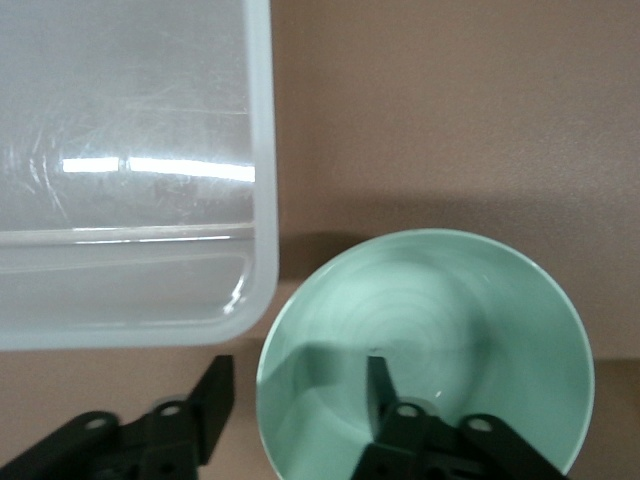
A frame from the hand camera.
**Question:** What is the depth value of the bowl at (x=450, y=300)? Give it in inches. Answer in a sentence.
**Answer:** The range from the camera to the bowl at (x=450, y=300) is 6.8 inches.

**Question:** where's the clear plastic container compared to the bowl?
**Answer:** it's next to the bowl, up and to the left of it in the photo.

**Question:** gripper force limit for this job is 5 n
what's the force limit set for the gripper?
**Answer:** 5 n

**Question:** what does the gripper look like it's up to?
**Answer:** maybe reaching to grab the bowl

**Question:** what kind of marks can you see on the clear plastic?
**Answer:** it has fine scratches and scuffs on it.

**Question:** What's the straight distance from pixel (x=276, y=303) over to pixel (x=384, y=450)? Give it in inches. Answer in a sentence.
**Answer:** Going straight from pixel (x=276, y=303) to pixel (x=384, y=450) covers 3.7 inches.

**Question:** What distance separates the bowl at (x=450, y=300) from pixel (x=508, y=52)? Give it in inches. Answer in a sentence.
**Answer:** The real-world distance between the bowl at (x=450, y=300) and pixel (x=508, y=52) is approximately 4.4 inches.

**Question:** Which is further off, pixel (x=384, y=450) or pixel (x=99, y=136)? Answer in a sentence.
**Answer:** When pixel (x=384, y=450) and pixel (x=99, y=136) are compared by camera distance, the farther is pixel (x=99, y=136).

